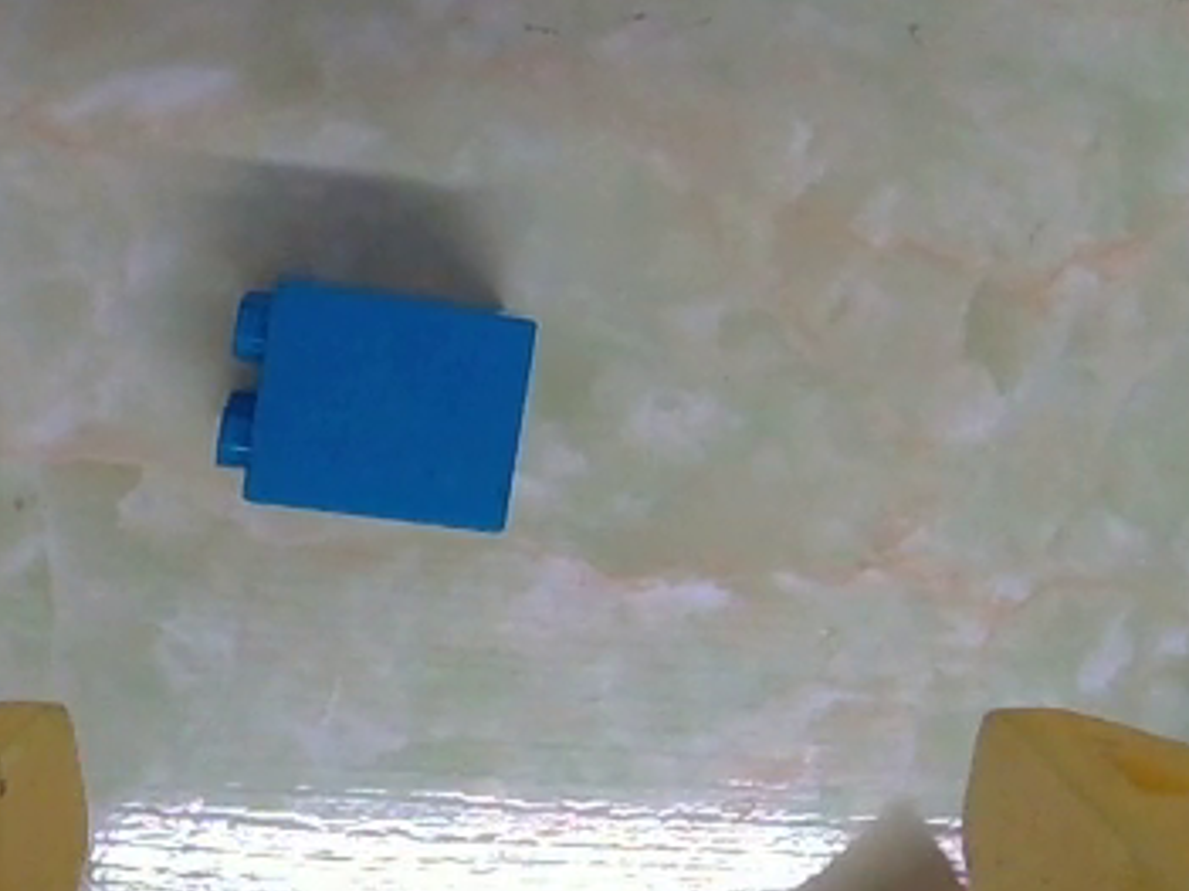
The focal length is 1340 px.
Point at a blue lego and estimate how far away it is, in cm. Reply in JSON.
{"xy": [384, 408], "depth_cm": 19.3}
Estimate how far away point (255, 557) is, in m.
0.22
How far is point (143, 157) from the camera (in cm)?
21.6
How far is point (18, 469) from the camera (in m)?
0.21
